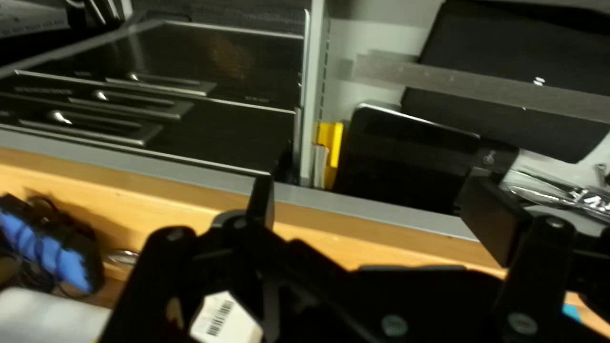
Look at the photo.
Can you tell how far the spot at x=507, y=265 is from the camera (metres)?
0.123 metres
Can you tell how far the spot at x=577, y=79 is from the camera (metres)?
0.360 metres
Can you tell how far the spot at x=230, y=266 is from the camera (metres)?
0.114 metres
Can you tell how far the spot at x=558, y=148 is from the camera (metres)?
0.400 metres
Can you tell how far the spot at x=500, y=108 is from the camera (metres)?
0.392 metres
Can you tell how far the spot at x=185, y=318 is from the camera (metres)?
0.090 metres
Find the depth of the spot at x=127, y=309. (Unit: metres)
0.078 metres
